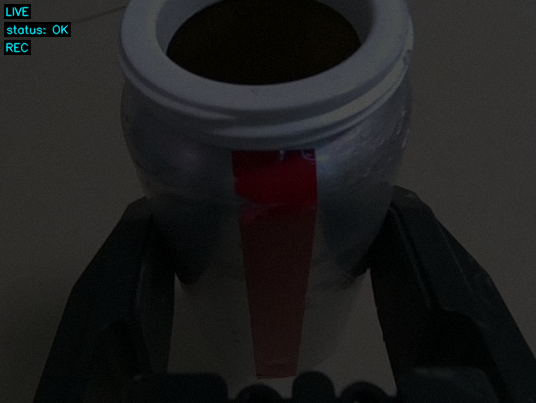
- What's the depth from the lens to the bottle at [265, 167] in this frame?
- 72 millimetres
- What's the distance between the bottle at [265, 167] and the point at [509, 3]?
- 307 millimetres
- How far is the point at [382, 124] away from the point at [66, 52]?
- 296 millimetres
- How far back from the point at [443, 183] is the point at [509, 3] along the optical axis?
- 82 millimetres
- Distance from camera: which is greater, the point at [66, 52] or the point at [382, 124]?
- the point at [66, 52]
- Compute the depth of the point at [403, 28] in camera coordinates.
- 73 millimetres
